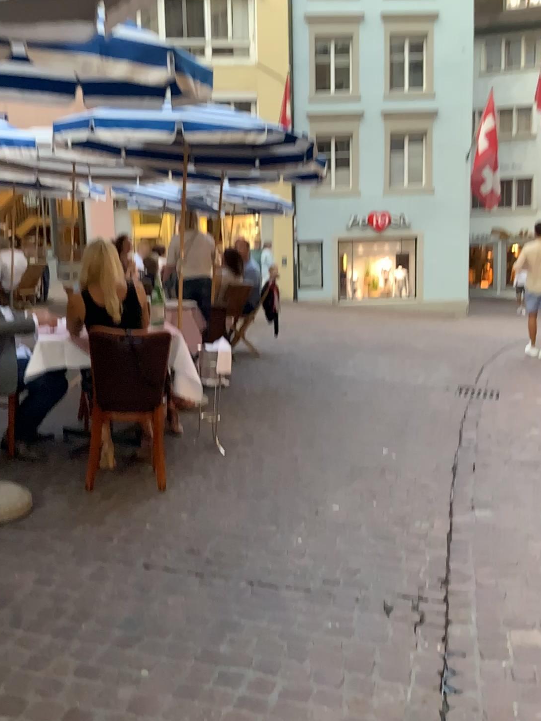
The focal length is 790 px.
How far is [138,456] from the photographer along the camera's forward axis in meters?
4.46

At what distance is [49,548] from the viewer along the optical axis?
10.5 feet

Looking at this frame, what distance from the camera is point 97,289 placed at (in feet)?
13.5

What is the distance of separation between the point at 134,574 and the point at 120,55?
1.93 m

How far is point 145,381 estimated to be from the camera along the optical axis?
4.09 metres

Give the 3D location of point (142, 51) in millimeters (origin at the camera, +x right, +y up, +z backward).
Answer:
(-466, 1124, -2832)

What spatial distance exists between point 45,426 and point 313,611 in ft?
7.65

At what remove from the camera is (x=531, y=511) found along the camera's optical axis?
3756 millimetres

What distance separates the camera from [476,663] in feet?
8.26

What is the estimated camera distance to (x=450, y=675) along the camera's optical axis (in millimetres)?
2456

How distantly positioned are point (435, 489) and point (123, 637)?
79.0 inches

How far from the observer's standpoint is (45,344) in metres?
4.39

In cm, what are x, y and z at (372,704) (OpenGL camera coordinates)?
(29, -97, -230)

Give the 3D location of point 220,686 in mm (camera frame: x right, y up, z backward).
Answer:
(-147, -949, -2341)

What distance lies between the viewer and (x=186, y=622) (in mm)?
2687
